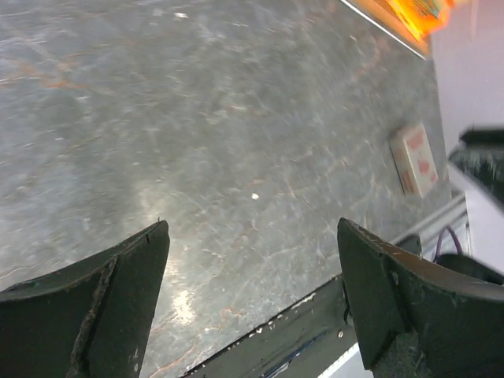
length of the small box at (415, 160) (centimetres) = 12
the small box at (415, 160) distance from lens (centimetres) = 50
